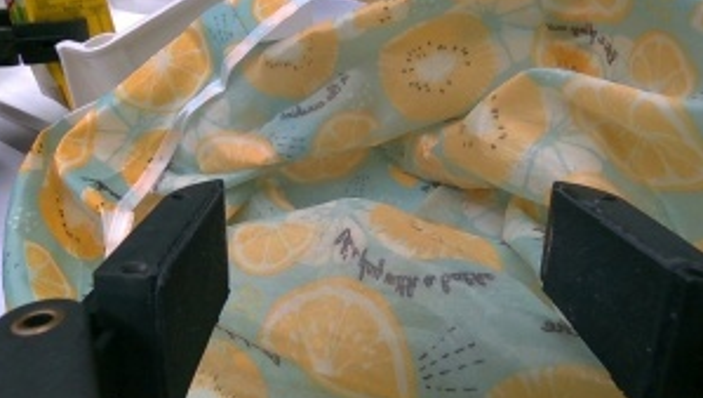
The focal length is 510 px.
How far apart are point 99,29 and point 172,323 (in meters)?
0.294

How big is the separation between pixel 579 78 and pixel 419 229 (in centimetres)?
6.6

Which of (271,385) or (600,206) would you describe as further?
(271,385)

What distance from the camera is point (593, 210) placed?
0.085 m

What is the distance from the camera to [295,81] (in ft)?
0.716

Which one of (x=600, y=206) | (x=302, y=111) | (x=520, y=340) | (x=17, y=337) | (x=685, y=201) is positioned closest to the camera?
(x=17, y=337)

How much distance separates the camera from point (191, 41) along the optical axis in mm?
231

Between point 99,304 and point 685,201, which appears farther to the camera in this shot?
point 685,201

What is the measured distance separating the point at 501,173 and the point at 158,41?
20.2 cm

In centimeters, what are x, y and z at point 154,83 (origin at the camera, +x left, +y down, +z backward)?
(9.0, -5.2, -22.8)

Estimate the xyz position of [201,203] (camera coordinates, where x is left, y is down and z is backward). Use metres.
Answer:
(0.027, 0.001, -0.090)

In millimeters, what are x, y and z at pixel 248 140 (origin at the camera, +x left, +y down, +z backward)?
(46, -26, -224)

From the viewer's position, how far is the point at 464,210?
229 mm

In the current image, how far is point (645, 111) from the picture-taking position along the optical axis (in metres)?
0.135

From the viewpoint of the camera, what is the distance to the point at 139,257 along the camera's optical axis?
0.071 metres

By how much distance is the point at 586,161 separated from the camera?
15.2 cm

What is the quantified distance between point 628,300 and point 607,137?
9.3 centimetres

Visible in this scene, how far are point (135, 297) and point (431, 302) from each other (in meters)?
0.075

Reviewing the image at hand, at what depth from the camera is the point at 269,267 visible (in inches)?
6.31

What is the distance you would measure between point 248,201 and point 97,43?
11.9 cm

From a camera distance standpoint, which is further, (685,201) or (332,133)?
(332,133)

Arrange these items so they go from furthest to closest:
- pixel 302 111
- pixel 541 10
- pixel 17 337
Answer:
pixel 302 111
pixel 541 10
pixel 17 337

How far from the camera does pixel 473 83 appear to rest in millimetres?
216
